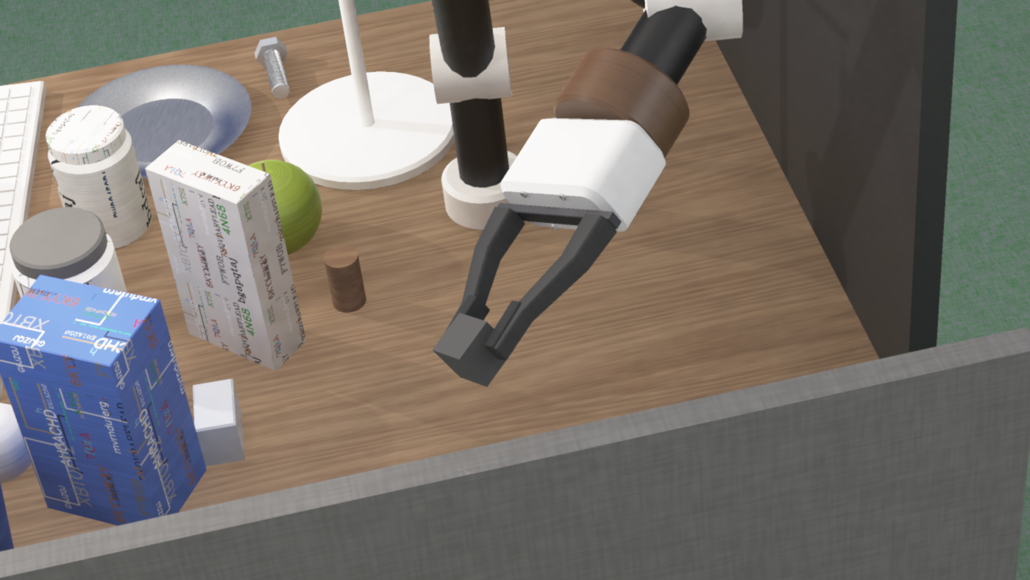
Operator: Can you tell how far the jar seen at (99, 171) is from the camera?
Robot: 1.62 metres
Operator: Distance of pixel (615, 205) from the lens?
Robot: 1.19 metres
Operator: Is the box seen at (227, 253) more remote from the camera than the cube seen at (469, 349)? Reply YES or NO.
Robot: YES
Operator: I want the one farther from the camera, pixel (887, 302) or pixel (93, 55).
Robot: pixel (93, 55)
